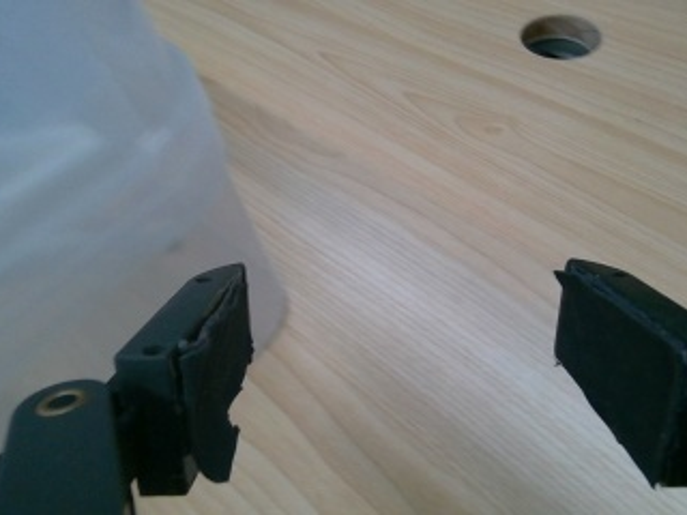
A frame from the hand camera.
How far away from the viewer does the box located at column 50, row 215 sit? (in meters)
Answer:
About 0.107 m.
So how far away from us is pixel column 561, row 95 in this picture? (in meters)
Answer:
About 0.262 m.
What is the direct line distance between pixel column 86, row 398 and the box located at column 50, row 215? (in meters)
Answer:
About 0.059 m.
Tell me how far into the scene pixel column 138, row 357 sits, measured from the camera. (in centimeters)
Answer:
About 6.7 cm.
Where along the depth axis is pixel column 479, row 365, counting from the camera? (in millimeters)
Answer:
About 185 mm.
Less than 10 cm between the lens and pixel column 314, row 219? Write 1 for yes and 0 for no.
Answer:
0
